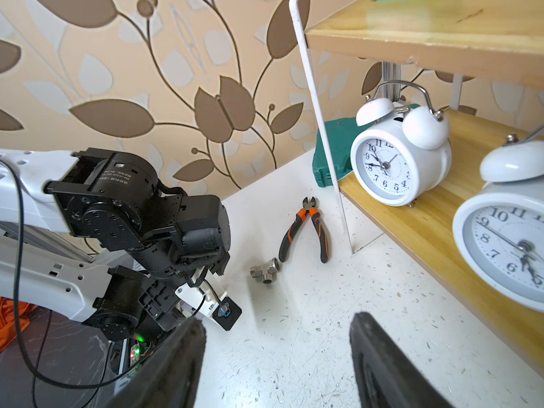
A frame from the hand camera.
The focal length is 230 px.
If both were identical tools, which would look smaller to this wrist camera, the round white twin-bell alarm clock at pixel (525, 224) or the metal fitting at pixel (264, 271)?
The metal fitting
Reading this photo left to right like a line of text, which comes first, the round white twin-bell alarm clock or the metal fitting?
The metal fitting
If the round white twin-bell alarm clock switched sides relative to the gripper, would it end up on the camera's right?
No
Which would a tape measure from the camera show a bigger reading for, the metal fitting or the round white twin-bell alarm clock?
The metal fitting
